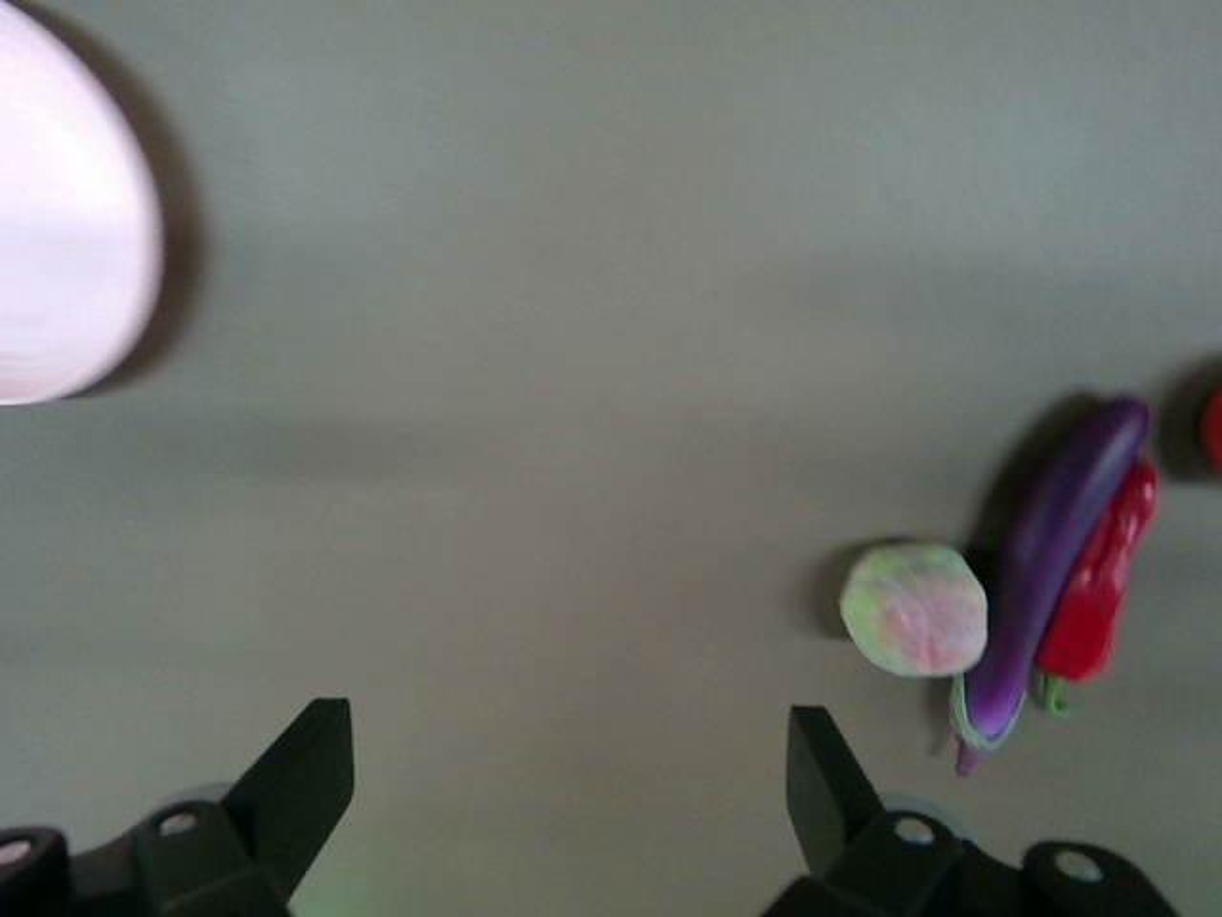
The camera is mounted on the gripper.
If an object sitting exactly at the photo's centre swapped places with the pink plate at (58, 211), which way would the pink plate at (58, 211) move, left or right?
Right.
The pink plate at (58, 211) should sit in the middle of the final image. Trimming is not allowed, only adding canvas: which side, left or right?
Left.
